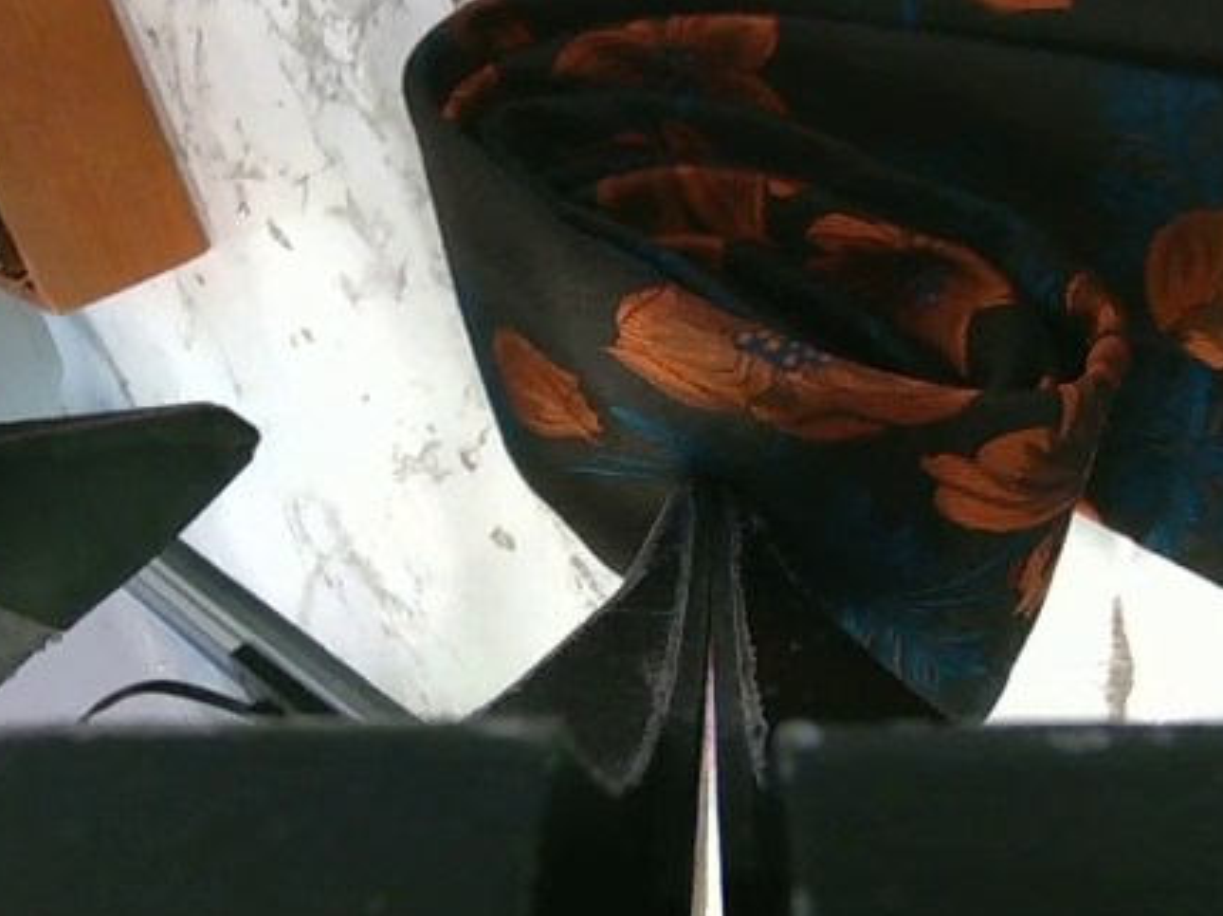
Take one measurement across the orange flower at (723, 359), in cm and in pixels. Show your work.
Physical size ~ 3.6 cm
Edge pixels: (617, 322), (907, 425)
Apparent size = sqrt((907 - 617)**2 + (425 - 322)**2) = 308 px
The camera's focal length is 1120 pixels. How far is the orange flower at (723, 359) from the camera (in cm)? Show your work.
Depth = focal length * physical size / apparent size = 1120 * 3.6 / 308 = 13.1 cm
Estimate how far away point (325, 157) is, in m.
0.268
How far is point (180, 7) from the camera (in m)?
0.281
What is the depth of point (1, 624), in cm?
20.0
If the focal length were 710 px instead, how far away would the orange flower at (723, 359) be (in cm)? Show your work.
Depth = focal length * physical size / apparent size = 710 * 3.6 / 308 = 8.3 cm
